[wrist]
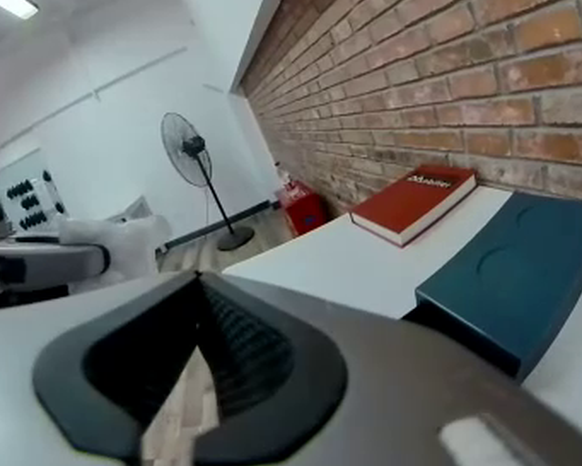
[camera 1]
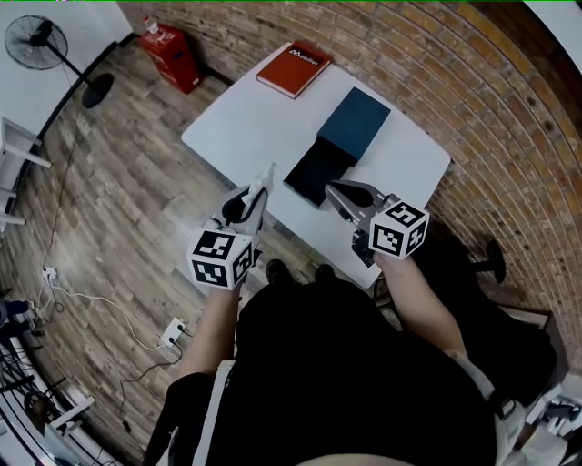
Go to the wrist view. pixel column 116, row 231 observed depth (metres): 0.18
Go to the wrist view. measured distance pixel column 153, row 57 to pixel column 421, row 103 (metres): 2.84
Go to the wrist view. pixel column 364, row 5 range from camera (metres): 0.51
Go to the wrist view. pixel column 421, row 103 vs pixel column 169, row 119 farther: pixel column 169, row 119
